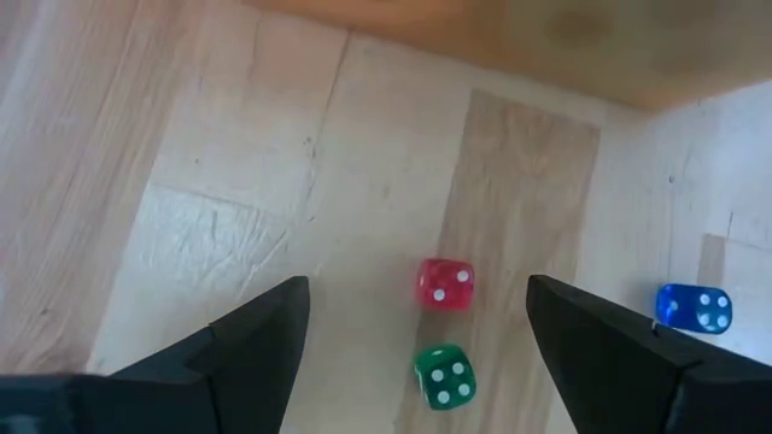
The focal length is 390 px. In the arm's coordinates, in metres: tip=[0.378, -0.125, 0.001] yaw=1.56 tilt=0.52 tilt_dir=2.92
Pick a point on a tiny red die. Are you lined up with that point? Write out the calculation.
Tiny red die: at (445, 283)
Spot straight below the gripper: (424, 288)
Offset right in the image ≈ 0.005 m
Offset up in the image ≈ 0.001 m
Image right, in the arm's axes = (cos(yaw), sin(yaw)) = (cos(1.56), sin(1.56)) = (0.011, 1.000)
Image up, in the arm's axes = (-sin(yaw), cos(yaw)) = (-1.000, 0.011)
Move = offset right · image right + offset up · image up = 0.005 · (0.011, 1.000) + 0.001 · (-1.000, 0.011) = (-0.001, 0.005) m
Target = tip + move = (0.378, -0.125) + (-0.001, 0.005) = (0.377, -0.120) m
Distance to move = √((-0.001)² + 0.005²) = 0.005 m
Lined up (within 0.02 m)? 0.005 < 0.02, so yes
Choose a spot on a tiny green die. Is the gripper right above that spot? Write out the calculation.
Tiny green die: at (445, 376)
Spot straight below the gripper: (424, 288)
Offset right in the image ≈ 0.004 m
Offset up in the image ≈ -0.024 m
Image right, in the arm's axes = (cos(yaw), sin(yaw)) = (cos(1.56), sin(1.56)) = (0.011, 1.000)
Image up, in the arm's axes = (-sin(yaw), cos(yaw)) = (-1.000, 0.011)
Move = offset right · image right + offset up · image up = 0.004 · (0.011, 1.000) + (-0.024) · (-1.000, 0.011) = (0.024, 0.004) m
Target = tip + move = (0.378, -0.125) + (0.024, 0.004) = (0.402, -0.121) m
Distance to move = √(0.024² + 0.004²) = 0.024 m
Lined up (within 0.02 m)? 0.024 ≥ 0.02, so no
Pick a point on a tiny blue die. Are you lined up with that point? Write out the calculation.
Tiny blue die: at (694, 309)
Spot straight below the gripper: (424, 288)
Offset right in the image ≈ 0.082 m
Offset up in the image ≈ -0.007 m
Image right, in the arm's axes = (cos(yaw), sin(yaw)) = (cos(1.56), sin(1.56)) = (0.011, 1.000)
Image up, in the arm's axes = (-sin(yaw), cos(yaw)) = (-1.000, 0.011)
Move = offset right · image right + offset up · image up = 0.082 · (0.011, 1.000) + (-0.007) · (-1.000, 0.011) = (0.008, 0.082) m
Target = tip + move = (0.378, -0.125) + (0.008, 0.082) = (0.386, -0.043) m
Distance to move = √(0.008² + 0.082²) = 0.082 m
Lined up (within 0.02 m)? 0.082 ≥ 0.02, so no
